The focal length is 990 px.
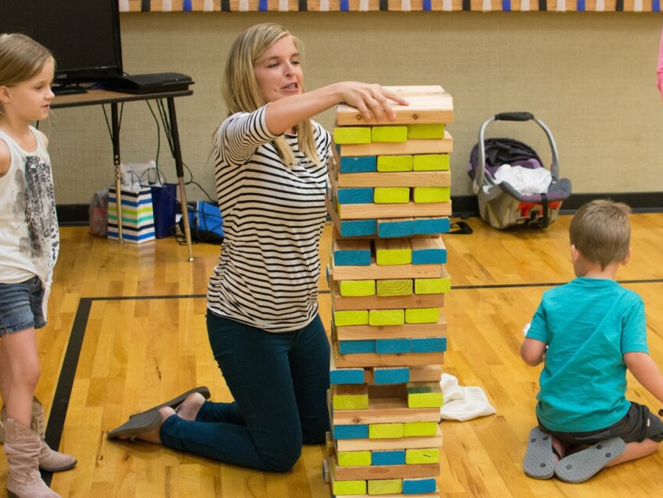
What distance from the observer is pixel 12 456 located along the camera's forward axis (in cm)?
262

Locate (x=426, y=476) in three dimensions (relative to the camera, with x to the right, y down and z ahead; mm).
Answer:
(244, 586, 2553)

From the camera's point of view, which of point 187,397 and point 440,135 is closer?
point 440,135

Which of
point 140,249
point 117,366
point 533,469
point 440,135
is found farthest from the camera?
point 140,249

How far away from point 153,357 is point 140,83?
4.42ft

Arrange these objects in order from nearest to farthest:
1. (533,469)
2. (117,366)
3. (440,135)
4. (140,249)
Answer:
(440,135) < (533,469) < (117,366) < (140,249)

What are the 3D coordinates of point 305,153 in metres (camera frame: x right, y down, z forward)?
(-0.07, -0.25, 2.60)

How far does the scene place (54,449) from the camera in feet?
9.81

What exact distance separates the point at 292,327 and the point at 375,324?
404mm

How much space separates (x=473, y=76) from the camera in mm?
5477

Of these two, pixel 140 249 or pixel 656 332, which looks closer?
pixel 656 332

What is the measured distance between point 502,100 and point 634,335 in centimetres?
303

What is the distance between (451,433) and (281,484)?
1.95 ft

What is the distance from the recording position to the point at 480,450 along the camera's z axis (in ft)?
9.72

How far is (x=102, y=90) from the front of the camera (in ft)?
14.7

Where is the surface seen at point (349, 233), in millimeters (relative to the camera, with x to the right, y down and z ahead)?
(42, -37, 2318)

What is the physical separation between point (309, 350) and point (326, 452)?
34 cm

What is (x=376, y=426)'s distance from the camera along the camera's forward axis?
97.7 inches

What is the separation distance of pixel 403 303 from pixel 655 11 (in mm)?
3694

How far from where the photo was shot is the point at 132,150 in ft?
17.7

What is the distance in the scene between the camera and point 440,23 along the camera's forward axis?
5367 millimetres

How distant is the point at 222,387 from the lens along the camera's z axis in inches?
133
